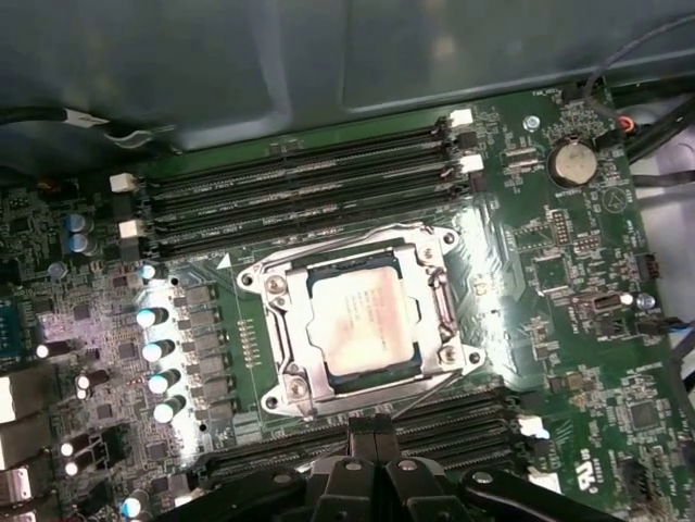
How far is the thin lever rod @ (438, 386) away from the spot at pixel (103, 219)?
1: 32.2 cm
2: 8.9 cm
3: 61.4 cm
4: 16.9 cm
4
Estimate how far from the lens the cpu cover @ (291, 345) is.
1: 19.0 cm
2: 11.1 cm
1
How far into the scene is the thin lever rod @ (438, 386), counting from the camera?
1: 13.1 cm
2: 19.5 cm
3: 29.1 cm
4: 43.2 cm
2
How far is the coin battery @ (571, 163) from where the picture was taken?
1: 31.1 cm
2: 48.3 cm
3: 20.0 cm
3
